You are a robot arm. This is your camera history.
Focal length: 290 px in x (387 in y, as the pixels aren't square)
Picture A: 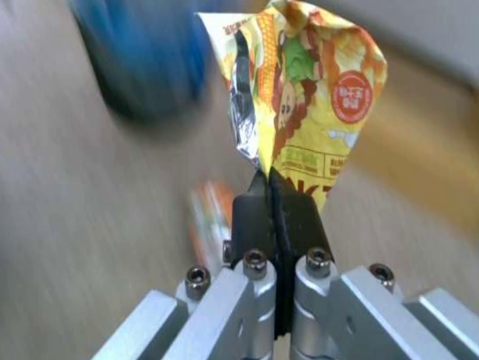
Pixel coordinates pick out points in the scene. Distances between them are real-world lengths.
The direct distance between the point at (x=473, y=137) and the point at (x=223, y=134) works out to 22.3 in.
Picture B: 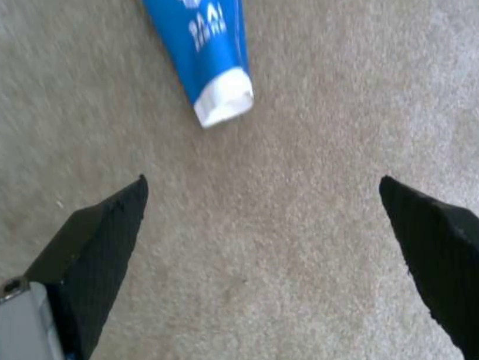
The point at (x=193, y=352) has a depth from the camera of 10.0 in.
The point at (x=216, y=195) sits 10.5 in from the camera.
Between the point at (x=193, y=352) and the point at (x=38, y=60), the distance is 8.6 in.
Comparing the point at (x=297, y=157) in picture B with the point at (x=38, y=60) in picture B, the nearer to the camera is the point at (x=38, y=60) in picture B.
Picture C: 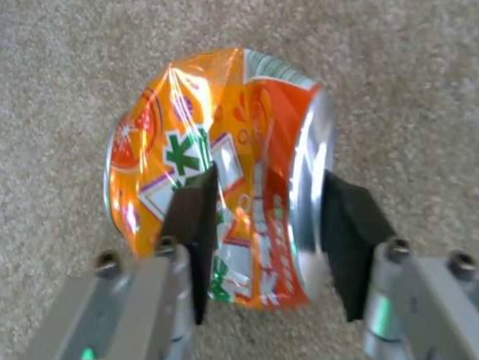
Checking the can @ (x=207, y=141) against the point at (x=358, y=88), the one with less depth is the can @ (x=207, y=141).
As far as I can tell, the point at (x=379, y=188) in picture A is 24.0 in from the camera.
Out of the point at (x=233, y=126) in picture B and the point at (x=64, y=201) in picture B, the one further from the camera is the point at (x=233, y=126) in picture B.
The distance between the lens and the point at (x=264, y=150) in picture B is 11.3 in.
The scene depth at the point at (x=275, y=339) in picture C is 5.9 in.
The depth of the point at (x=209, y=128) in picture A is 25.0 in.
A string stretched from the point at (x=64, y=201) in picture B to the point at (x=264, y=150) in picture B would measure 7.0 in.
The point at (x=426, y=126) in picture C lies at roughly 5.4 in from the camera.
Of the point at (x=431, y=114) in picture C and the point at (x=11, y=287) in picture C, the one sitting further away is the point at (x=11, y=287) in picture C.
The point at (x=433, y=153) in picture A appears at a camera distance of 22.4 in.
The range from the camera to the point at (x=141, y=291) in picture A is 16.1 in.
